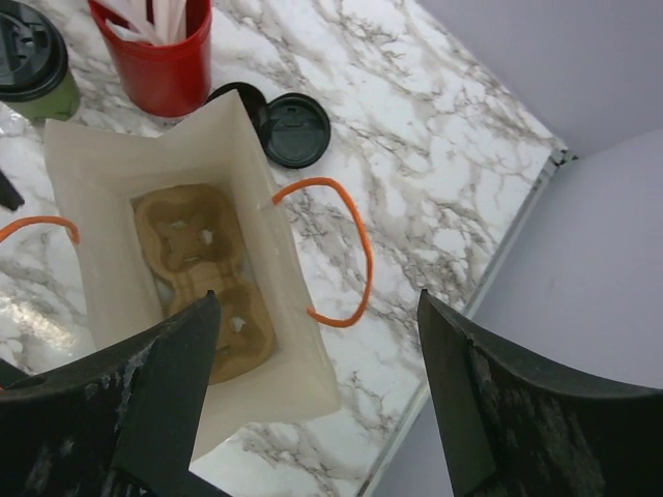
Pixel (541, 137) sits 66.9 cm from the camera.
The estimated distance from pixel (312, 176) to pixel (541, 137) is 40.3 cm.
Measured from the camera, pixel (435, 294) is 58.3 cm away.
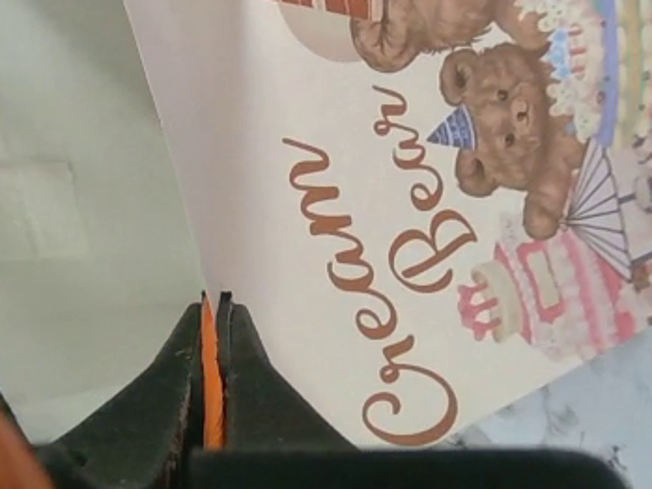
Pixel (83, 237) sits 40.4 cm from the camera.
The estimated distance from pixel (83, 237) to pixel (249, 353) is 31.7 cm.
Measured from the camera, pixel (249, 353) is 11.3 cm away.
